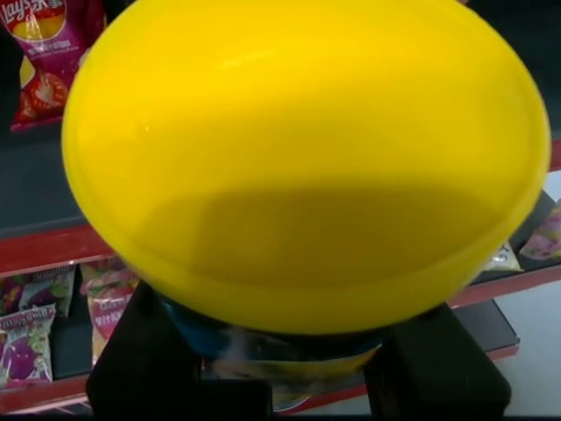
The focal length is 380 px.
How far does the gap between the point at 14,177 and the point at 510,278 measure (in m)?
0.92

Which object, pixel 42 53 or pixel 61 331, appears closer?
pixel 42 53

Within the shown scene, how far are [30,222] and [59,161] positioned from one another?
0.09 m

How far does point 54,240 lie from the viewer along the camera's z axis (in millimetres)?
354

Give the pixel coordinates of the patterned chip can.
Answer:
(304,152)

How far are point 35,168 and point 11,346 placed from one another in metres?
0.44

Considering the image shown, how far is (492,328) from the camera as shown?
1.21 meters

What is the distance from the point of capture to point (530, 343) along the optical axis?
4.152 ft

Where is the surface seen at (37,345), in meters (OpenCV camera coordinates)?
(-0.444, 0.248, 0.649)

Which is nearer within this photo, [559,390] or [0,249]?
[0,249]

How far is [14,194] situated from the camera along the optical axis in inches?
15.07

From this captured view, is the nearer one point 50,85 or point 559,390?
point 50,85

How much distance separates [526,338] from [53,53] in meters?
1.47

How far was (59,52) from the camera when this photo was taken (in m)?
0.42

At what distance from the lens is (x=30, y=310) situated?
68.0cm

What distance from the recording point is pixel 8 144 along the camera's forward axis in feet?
1.44

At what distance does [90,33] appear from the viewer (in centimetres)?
44.9

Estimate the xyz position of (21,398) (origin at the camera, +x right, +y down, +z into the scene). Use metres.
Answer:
(-0.462, 0.336, 0.628)
